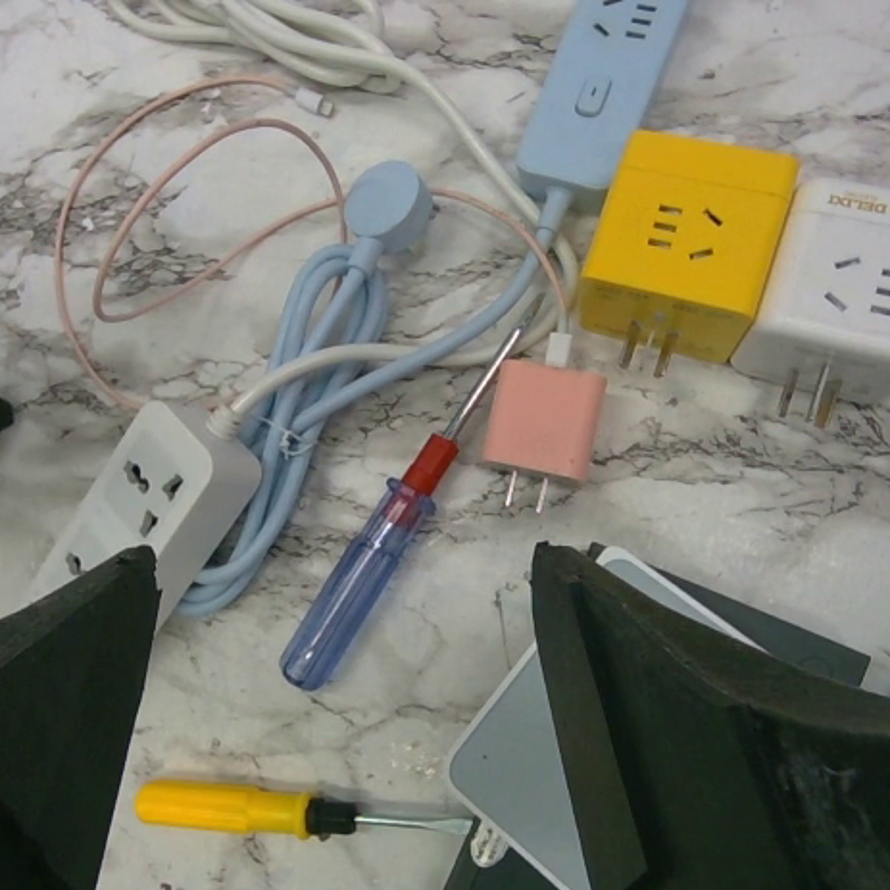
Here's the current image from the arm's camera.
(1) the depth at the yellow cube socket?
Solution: 257 mm
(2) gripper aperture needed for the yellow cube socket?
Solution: 58 mm
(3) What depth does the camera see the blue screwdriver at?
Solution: 311 mm
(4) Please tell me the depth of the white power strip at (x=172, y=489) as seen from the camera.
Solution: 300 mm
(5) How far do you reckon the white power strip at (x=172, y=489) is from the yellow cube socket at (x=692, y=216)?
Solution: 217 mm
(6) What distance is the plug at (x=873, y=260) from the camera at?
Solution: 241 mm
